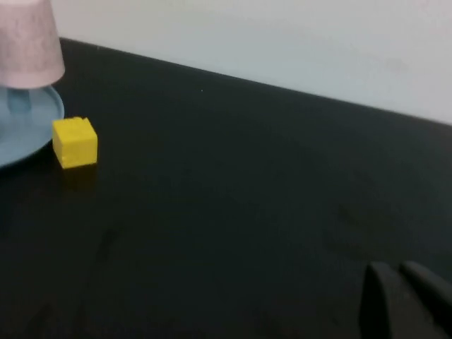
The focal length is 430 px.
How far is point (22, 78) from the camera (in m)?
0.352
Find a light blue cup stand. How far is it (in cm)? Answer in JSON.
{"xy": [29, 111], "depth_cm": 40.4}
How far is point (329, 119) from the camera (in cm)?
53.9
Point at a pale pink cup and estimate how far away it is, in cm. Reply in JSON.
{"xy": [32, 63], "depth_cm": 34.9}
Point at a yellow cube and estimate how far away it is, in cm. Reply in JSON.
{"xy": [74, 137], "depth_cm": 36.2}
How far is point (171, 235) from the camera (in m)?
0.348
